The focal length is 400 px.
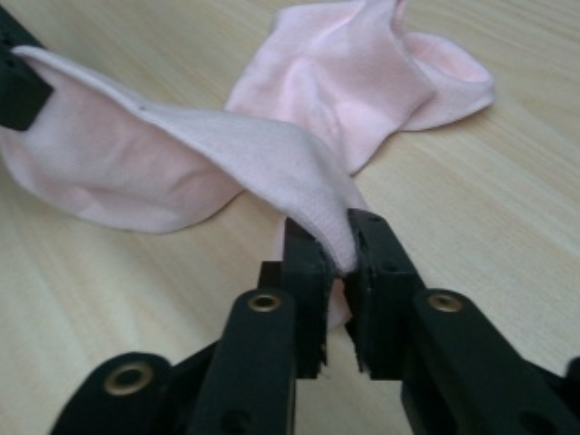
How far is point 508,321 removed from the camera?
12.7 centimetres

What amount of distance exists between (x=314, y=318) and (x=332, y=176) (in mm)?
48

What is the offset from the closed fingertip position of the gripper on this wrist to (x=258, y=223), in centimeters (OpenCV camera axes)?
(-2.4, -0.4, 4.2)

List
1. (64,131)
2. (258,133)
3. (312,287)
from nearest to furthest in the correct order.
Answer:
(312,287)
(258,133)
(64,131)

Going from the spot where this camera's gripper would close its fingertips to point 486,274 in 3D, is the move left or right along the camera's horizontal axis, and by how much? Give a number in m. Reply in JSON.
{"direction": "right", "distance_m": 0.057}

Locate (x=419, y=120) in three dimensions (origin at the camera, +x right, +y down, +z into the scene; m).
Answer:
(0.054, -0.041, 0.164)

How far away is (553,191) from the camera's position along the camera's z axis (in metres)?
0.15

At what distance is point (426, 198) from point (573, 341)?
0.219 feet

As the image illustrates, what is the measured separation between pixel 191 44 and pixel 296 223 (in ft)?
0.53

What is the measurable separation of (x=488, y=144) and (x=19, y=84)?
0.555ft

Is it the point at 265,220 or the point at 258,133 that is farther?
the point at 265,220

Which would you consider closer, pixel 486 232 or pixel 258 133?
pixel 258 133

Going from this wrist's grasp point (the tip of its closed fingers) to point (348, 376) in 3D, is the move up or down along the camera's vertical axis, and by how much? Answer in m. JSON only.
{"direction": "down", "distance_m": 0.044}

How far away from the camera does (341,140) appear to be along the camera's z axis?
16.3 centimetres

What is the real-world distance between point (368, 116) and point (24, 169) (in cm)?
13.2

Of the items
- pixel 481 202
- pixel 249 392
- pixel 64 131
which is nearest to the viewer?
pixel 249 392

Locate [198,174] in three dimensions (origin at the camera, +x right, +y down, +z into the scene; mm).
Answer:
(-31, -14, 134)

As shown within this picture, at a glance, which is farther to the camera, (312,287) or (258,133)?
(258,133)

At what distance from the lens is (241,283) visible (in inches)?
5.61

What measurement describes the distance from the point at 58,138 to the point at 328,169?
88 millimetres

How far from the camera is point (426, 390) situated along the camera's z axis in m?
0.07

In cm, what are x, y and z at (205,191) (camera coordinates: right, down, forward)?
(-3.1, -1.0, 14.7)

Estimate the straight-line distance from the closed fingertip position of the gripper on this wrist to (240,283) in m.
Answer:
0.05

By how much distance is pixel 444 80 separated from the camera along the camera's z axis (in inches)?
6.30

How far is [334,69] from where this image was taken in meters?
0.17

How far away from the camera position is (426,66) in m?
0.17

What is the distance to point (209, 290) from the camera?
0.14 metres
